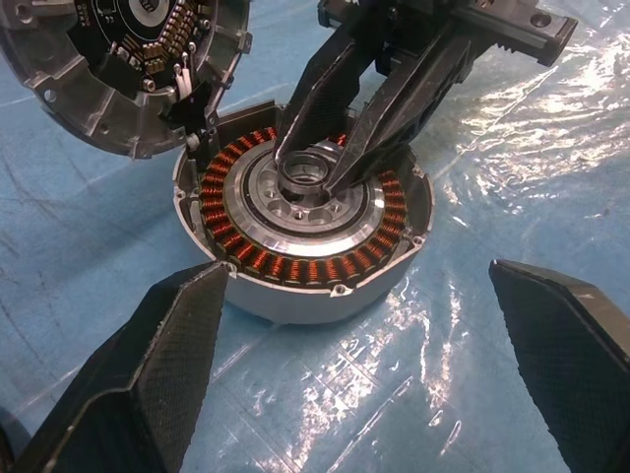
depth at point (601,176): 8.8in
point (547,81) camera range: 10.8in
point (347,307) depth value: 5.0in
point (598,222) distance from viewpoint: 7.9in
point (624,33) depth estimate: 13.6in
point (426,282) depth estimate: 6.5in
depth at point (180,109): 5.2in
